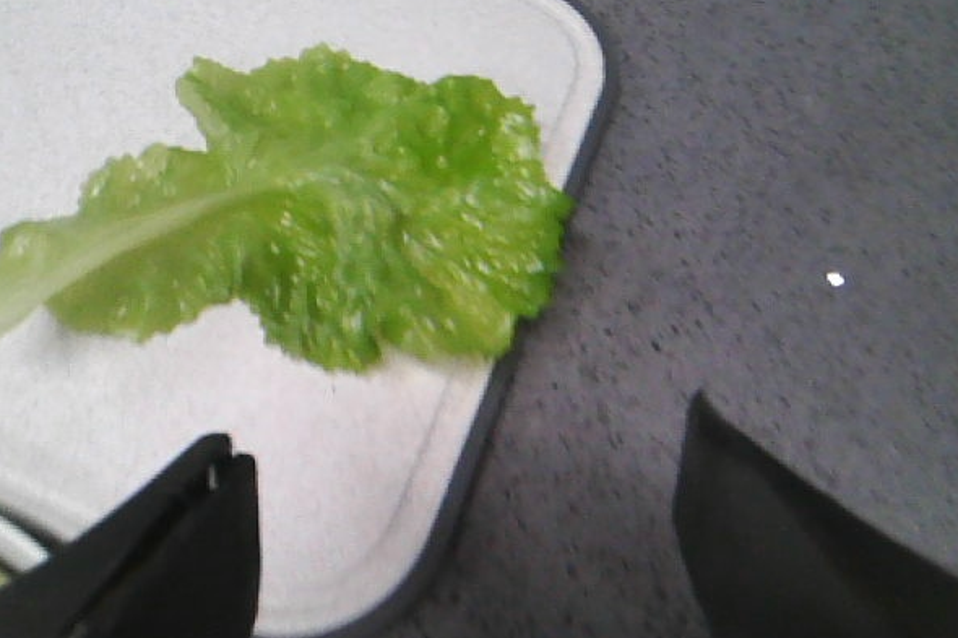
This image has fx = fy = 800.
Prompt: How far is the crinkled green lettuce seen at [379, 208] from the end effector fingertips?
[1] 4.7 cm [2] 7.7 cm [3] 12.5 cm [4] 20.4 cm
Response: 3

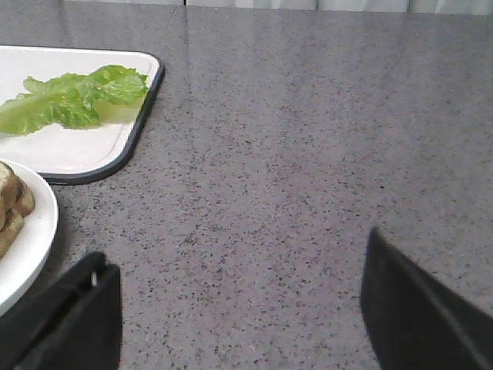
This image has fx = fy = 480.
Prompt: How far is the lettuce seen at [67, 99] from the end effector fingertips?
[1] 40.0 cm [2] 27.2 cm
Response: 1

